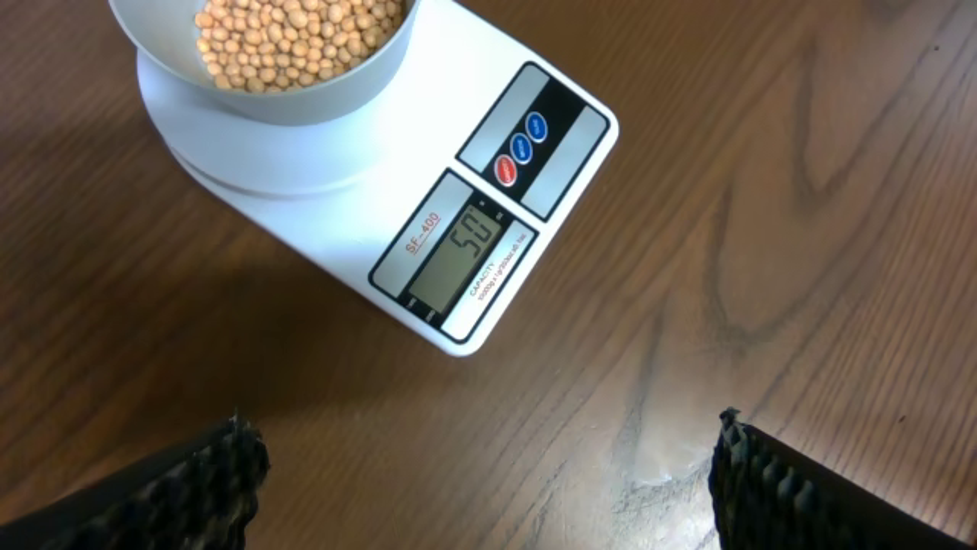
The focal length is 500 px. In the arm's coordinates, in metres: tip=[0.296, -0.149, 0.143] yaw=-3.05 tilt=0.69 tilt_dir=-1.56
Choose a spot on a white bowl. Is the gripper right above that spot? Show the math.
White bowl: at (161, 29)
Where the gripper would land: (471, 415)
Error right in the picture ≈ -0.124 m
Error up in the picture ≈ 0.145 m
Picture right, in the arm's axes = (cos(yaw), sin(yaw)) = (cos(-3.05), sin(-3.05)) = (-0.996, -0.091)
Picture up, in the arm's axes = (-sin(yaw), cos(yaw)) = (0.091, -0.996)
Move = error right × picture right + error up × picture up = -0.124 × (-0.996, -0.091) + 0.145 × (0.091, -0.996) = (0.137, -0.133) m
Target = tip + move = (0.296, -0.149) + (0.137, -0.133) = (0.433, -0.282) m
Distance to move = √(0.137² + (-0.133)²) = 0.191 m
Lined up (within 0.02 m)? 0.191 ≥ 0.02, so no
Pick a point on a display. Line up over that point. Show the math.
Display: at (466, 245)
Where the gripper would land: (471, 415)
Error right in the picture ≈ -0.005 m
Error up in the picture ≈ 0.079 m
Picture right, in the arm's axes = (cos(yaw), sin(yaw)) = (cos(-3.05), sin(-3.05)) = (-0.996, -0.091)
Picture up, in the arm's axes = (-sin(yaw), cos(yaw)) = (0.091, -0.996)
Move = error right × picture right + error up × picture up = -0.005 × (-0.996, -0.091) + 0.079 × (0.091, -0.996) = (0.012, -0.078) m
Target = tip + move = (0.296, -0.149) + (0.012, -0.078) = (0.308, -0.227) m
Distance to move = √(0.012² + (-0.078)²) = 0.079 m
Lined up already (within 0.02 m)? 0.079 ≥ 0.02, so no
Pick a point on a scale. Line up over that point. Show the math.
Scale: at (419, 191)
Where the gripper would land: (471, 415)
Error right in the picture ≈ -0.028 m
Error up in the picture ≈ 0.103 m
Picture right, in the arm's axes = (cos(yaw), sin(yaw)) = (cos(-3.05), sin(-3.05)) = (-0.996, -0.091)
Picture up, in the arm's axes = (-sin(yaw), cos(yaw)) = (0.091, -0.996)
Move = error right × picture right + error up × picture up = -0.028 × (-0.996, -0.091) + 0.103 × (0.091, -0.996) = (0.037, -0.100) m
Target = tip + move = (0.296, -0.149) + (0.037, -0.100) = (0.333, -0.249) m
Distance to move = √(0.037² + (-0.100)²) = 0.107 m
Lined up already (within 0.02 m)? 0.107 ≥ 0.02, so no
